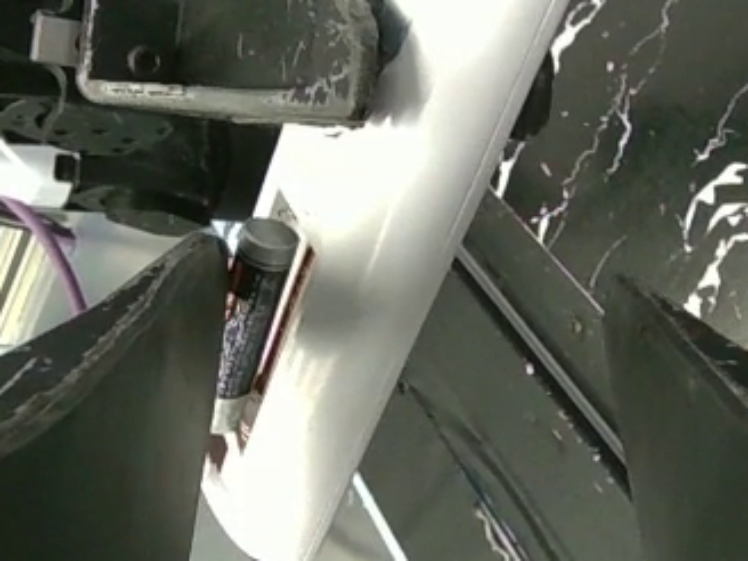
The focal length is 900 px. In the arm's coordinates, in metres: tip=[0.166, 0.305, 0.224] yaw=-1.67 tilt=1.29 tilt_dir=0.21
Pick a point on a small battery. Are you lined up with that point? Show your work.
Small battery: pixel (267, 249)
Going straight down, the gripper lands at: (424, 301)
Offset right in the image ≈ -0.011 m
Offset up in the image ≈ 0.008 m
Image right, in the arm's axes = (cos(yaw), sin(yaw)) = (cos(-1.67), sin(-1.67)) = (-0.099, -0.995)
Image up, in the arm's axes = (-sin(yaw), cos(yaw)) = (0.995, -0.099)
Move = offset right × image right + offset up × image up = -0.011 × (-0.099, -0.995) + 0.008 × (0.995, -0.099) = (0.009, 0.010) m
New position = tip + move = (0.166, 0.305) + (0.009, 0.010) = (0.175, 0.315) m
Distance to move = √(0.009² + 0.010²) = 0.013 m
Lined up (within 0.02 m)? 0.013 < 0.02, so yes
